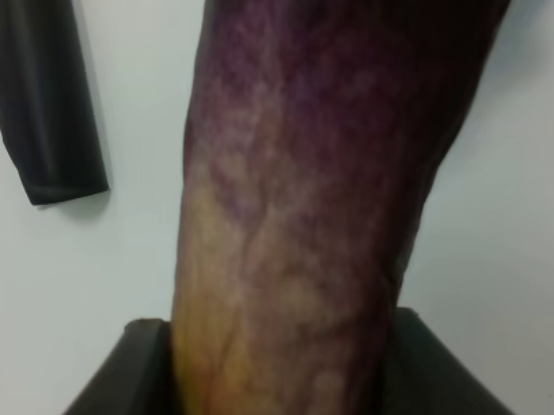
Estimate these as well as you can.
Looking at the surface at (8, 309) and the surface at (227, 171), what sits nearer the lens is the surface at (227, 171).
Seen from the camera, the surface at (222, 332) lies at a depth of 10 centimetres.
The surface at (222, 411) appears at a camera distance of 10 centimetres.
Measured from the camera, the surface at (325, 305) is 9 centimetres away.
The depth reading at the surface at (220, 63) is 9 centimetres.
